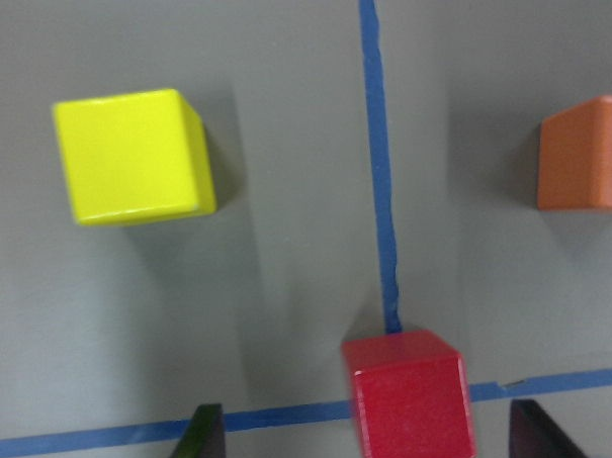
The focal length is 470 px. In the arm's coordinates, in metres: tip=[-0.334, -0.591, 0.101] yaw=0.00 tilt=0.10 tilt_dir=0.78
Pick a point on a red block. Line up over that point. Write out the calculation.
Red block: pixel (408, 376)
Going straight down, the gripper lands at: (347, 370)
Error right in the picture ≈ 0.025 m
Error up in the picture ≈ 0.000 m
Picture right, in the arm's axes = (cos(yaw), sin(yaw)) = (cos(0.00), sin(0.00)) = (1.000, 0.000)
Picture up, in the arm's axes = (-sin(yaw), cos(yaw)) = (0.000, 1.000)
Move = error right · picture right + error up · picture up = 0.025 · (1.000, 0.000) + 0.000 · (0.000, 1.000) = (0.025, 0.000) m
Target = tip + move = (-0.334, -0.591) + (0.025, 0.000) = (-0.309, -0.591) m
Distance to move = √(0.025² + 0.000²) = 0.025 m
Already lined up (within 0.02 m)? 0.025 ≥ 0.02, so no
